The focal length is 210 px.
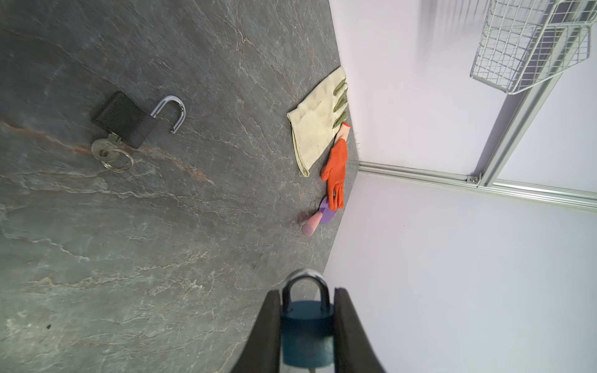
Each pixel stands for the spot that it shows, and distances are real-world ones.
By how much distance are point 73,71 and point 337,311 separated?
0.215 m

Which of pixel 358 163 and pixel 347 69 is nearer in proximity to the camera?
pixel 347 69

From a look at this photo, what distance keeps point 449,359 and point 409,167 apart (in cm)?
52.9

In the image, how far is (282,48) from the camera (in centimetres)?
31.9

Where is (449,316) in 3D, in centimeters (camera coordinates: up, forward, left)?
(-32.8, 55.3, -38.7)

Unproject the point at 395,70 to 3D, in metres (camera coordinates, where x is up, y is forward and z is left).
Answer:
(0.258, 0.508, -0.226)

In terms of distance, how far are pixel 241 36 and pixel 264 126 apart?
0.350 ft

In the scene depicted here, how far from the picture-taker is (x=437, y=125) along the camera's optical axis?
58.7cm

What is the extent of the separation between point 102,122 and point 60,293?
0.123 m

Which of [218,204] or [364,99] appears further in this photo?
[364,99]

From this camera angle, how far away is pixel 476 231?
62.5 centimetres

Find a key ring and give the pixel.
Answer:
(111,154)

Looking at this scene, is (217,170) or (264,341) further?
(217,170)

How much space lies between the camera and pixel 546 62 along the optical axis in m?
0.365

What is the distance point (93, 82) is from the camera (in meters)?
0.152

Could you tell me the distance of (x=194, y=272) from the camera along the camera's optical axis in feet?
0.820

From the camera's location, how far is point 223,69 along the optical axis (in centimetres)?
24.0

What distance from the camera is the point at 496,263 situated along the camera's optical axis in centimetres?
57.5
